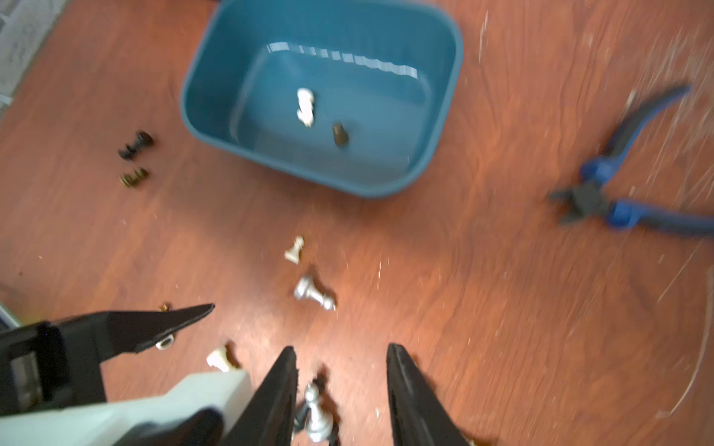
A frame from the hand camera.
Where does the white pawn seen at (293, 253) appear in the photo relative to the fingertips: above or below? The white pawn seen at (293, 253) appears above the fingertips in the photo.
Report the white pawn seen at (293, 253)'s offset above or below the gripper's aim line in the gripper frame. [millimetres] Move 55 mm down.
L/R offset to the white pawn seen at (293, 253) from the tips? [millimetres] It comes to 55 mm left.
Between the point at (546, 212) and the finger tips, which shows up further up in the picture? The point at (546, 212) is further up in the picture.
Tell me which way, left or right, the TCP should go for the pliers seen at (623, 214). right
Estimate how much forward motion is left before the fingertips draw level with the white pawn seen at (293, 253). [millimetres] It's 153 mm.
